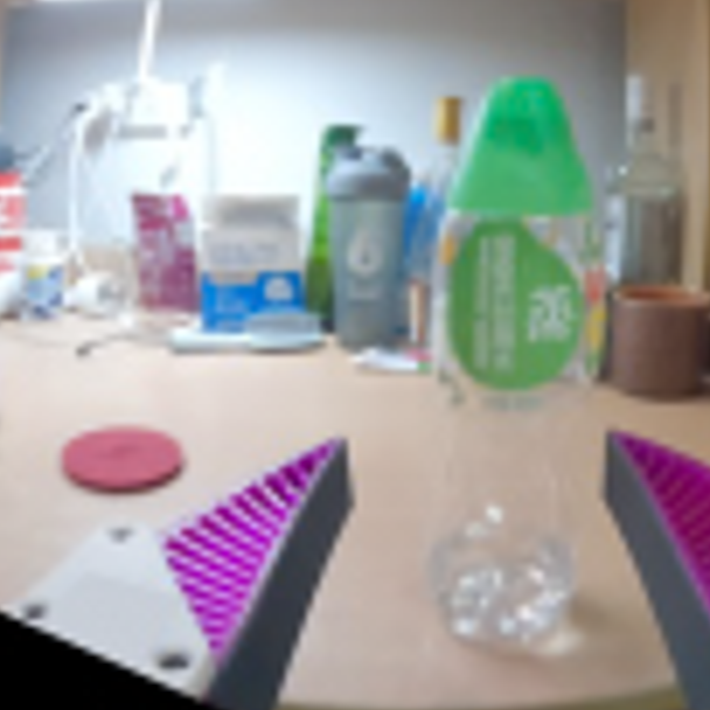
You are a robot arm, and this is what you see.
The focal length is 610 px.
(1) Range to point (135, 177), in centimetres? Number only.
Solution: 88.3
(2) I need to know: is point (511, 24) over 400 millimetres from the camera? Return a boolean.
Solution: True
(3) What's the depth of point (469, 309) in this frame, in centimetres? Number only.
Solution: 19.3
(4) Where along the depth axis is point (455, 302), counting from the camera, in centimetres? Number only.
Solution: 19.6
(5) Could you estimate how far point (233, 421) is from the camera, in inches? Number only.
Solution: 18.8
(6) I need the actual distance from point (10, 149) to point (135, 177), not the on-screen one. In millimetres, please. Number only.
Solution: 214
